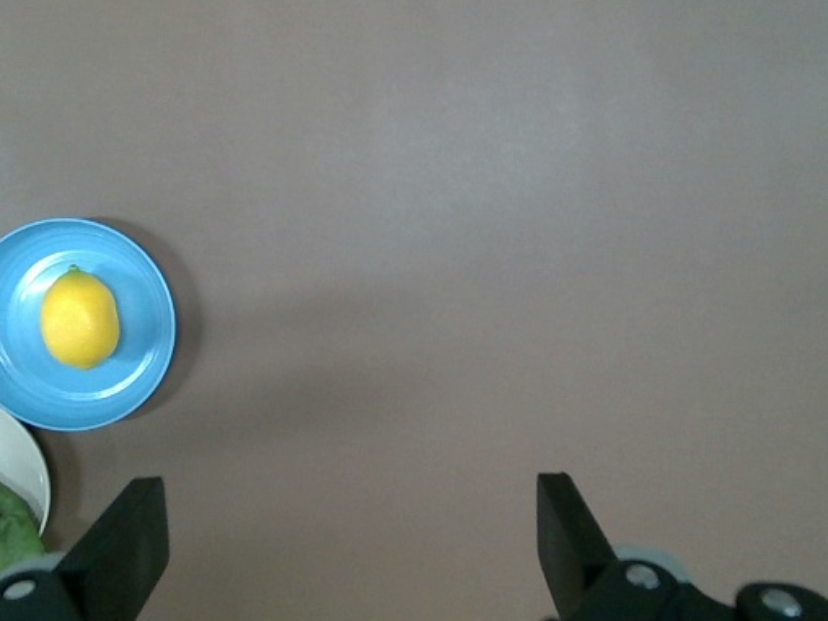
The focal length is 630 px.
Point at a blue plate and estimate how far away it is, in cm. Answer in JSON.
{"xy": [52, 396], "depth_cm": 59.5}
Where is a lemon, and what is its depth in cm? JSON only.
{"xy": [77, 315], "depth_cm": 53.9}
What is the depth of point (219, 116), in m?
0.595
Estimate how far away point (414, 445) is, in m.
0.614
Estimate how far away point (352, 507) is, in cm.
61.6
